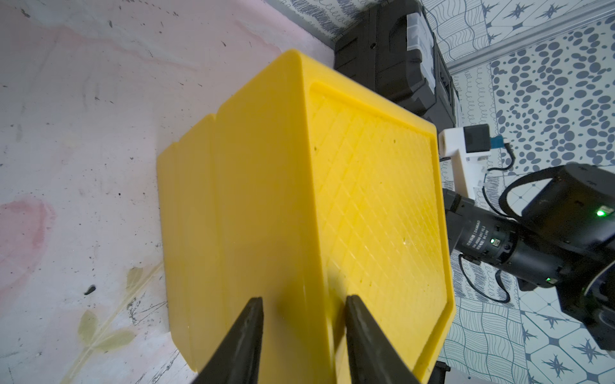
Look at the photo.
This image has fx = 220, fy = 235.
In this image, the depth of the point at (369, 287) is roughly 4.2 inches.
Straight-line distance, the point at (145, 23) to the point at (231, 323): 11.7 inches.
Measured from the camera, the point at (231, 323) is 4.7 inches away.
The point at (156, 196) is at a depth of 9.0 inches.
